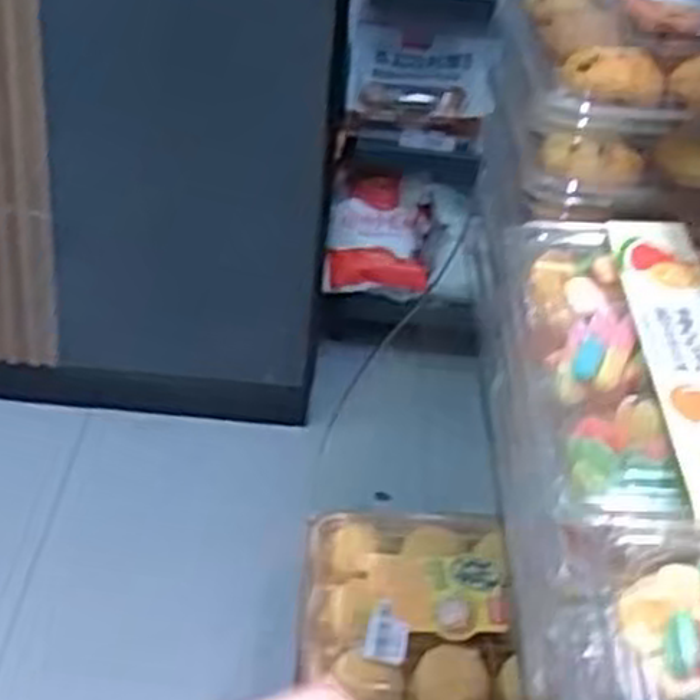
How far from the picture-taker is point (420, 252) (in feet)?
6.547

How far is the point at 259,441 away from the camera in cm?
192.8

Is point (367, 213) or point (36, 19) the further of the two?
point (367, 213)

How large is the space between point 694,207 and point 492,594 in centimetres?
39.5

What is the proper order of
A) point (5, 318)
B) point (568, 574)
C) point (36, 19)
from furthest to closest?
point (5, 318)
point (36, 19)
point (568, 574)

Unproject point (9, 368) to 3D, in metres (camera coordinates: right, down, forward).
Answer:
(-0.582, 0.031, 1.913)

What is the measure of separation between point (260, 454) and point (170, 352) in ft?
0.767

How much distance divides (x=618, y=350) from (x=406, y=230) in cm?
152.7

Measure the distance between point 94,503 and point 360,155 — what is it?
76.3cm

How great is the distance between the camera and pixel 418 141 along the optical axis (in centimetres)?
188.7

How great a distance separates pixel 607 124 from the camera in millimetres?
572

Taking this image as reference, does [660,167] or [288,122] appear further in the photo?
[288,122]

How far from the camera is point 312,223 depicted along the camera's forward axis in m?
1.969

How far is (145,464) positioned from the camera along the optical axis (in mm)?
1955

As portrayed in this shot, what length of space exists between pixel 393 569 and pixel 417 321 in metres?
1.096

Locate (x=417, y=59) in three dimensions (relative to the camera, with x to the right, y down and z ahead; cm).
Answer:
(11.5, -49.4, 187.1)

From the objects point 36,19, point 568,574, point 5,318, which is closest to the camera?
point 568,574

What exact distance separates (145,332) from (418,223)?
1.720 ft

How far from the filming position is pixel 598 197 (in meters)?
0.580

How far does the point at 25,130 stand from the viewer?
175.5cm

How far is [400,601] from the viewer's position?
0.864 m

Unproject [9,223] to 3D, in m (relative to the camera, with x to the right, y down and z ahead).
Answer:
(-0.548, -0.204, 1.787)

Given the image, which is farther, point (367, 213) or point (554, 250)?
point (367, 213)
